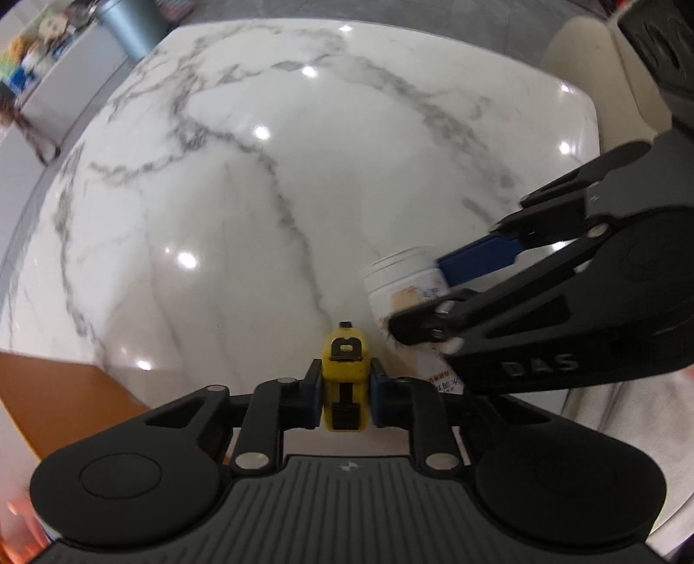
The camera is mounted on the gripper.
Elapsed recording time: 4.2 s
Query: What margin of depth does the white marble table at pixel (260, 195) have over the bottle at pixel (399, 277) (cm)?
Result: approx. 4.5 cm
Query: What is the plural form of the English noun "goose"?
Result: The plural is "geese".
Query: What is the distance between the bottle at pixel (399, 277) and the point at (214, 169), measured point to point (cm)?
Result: approx. 16.1 cm
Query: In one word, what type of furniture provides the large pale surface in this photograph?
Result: Table
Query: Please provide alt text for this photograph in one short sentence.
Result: Black grippers hold a yellow and black object and a white container above a marble-patterned table.
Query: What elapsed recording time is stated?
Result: 4.2 seconds
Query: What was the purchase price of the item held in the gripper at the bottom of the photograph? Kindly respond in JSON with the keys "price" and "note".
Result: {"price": null, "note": "The price cannot be determined from the photograph."}
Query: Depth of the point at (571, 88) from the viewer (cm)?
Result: approx. 20.6 cm
